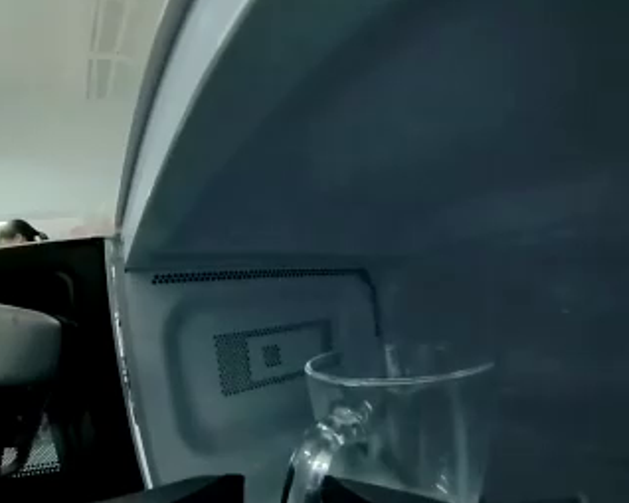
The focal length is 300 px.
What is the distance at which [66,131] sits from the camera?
98.12 inches

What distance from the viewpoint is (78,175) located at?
2578 mm

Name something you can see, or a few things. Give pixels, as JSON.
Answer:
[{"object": "clear glass cup", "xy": [418, 422]}]

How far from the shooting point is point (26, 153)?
2.254 metres

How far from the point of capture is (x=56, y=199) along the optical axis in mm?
2436

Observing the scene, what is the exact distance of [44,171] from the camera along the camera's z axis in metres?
2.366
